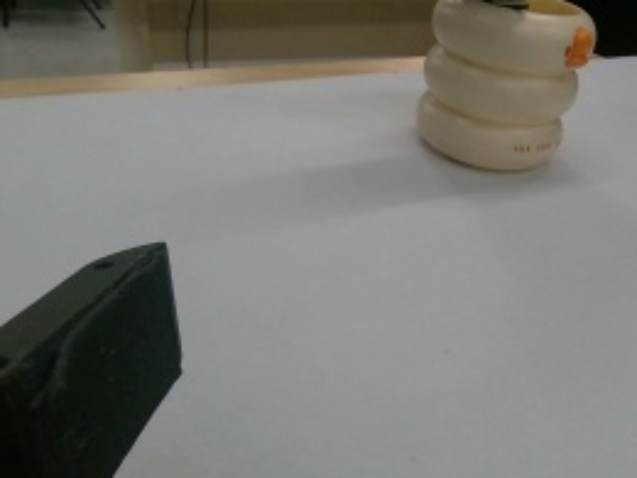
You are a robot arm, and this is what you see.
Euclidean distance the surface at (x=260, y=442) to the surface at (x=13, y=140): 263 millimeters.
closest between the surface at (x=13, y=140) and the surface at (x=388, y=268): The surface at (x=388, y=268).
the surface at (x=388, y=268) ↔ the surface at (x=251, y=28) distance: 1479 millimeters.
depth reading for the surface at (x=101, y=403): 72 millimeters.
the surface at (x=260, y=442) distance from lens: 175 millimeters.
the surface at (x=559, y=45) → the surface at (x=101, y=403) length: 306 millimeters.
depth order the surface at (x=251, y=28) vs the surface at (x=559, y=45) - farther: The surface at (x=251, y=28).
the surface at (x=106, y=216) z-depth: 279 millimeters.
